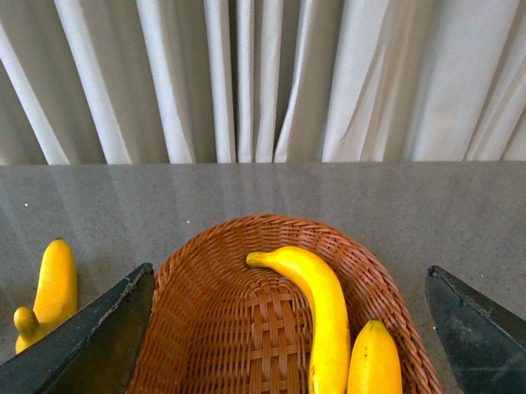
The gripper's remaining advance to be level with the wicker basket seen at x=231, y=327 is one hundred forty-two millimetres.
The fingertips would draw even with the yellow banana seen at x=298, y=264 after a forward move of one hundred ninety millimetres.
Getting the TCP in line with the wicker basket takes forty millimetres to the left and two hundred three millimetres down.
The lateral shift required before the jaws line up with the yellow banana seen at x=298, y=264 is twenty-nine millimetres to the right.
